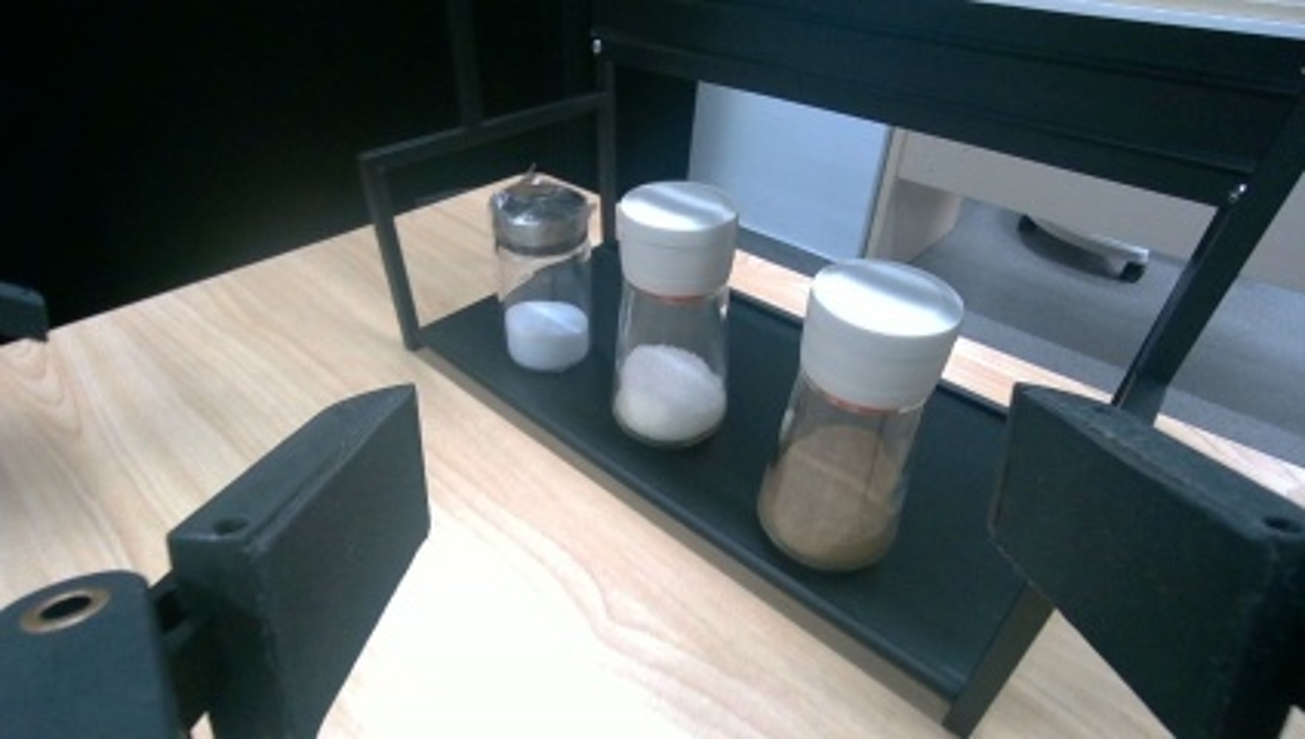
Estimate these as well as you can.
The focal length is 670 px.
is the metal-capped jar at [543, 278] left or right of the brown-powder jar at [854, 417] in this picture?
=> left
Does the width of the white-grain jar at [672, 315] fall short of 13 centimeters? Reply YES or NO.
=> YES
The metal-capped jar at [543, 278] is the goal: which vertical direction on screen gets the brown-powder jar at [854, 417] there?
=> up
